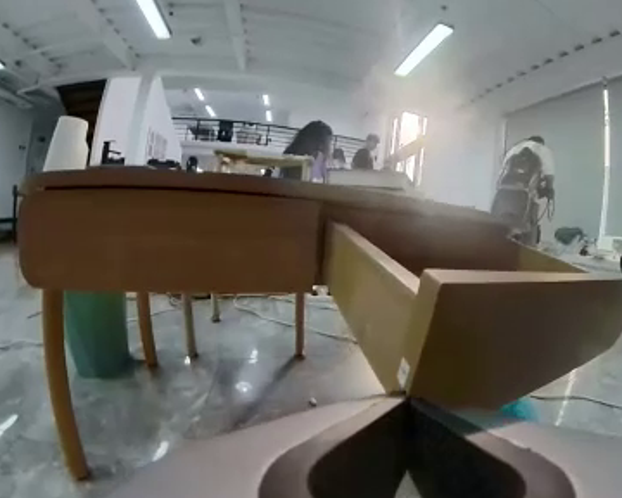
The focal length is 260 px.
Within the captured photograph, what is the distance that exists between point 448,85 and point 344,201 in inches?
181.30

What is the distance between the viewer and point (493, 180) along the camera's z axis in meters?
3.334

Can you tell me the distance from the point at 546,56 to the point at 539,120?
90.6cm

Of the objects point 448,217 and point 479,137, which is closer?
point 448,217

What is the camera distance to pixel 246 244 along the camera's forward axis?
316 mm

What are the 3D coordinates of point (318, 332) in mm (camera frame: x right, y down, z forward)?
(20, 329, 1019)

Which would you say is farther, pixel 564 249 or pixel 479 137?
pixel 479 137

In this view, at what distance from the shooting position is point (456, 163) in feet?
13.875

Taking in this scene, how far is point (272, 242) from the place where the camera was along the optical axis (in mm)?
319

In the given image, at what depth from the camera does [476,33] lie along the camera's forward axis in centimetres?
220.0

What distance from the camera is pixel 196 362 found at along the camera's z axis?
795 mm

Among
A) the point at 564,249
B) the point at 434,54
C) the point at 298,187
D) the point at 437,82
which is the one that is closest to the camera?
the point at 298,187

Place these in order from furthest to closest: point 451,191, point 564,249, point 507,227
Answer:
point 451,191 > point 564,249 > point 507,227

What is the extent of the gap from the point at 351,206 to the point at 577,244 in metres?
3.213

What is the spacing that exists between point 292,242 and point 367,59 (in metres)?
4.212

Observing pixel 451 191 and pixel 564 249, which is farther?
pixel 451 191

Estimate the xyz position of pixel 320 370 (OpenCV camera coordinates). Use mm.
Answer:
(13, 357, 738)

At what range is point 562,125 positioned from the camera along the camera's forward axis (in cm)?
215.8

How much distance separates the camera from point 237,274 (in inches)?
12.82

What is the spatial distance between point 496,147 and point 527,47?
1617 mm

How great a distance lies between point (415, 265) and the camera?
350 millimetres

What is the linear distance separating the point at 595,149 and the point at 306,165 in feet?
10.782

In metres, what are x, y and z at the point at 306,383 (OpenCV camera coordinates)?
(-0.028, 0.360, 0.676)
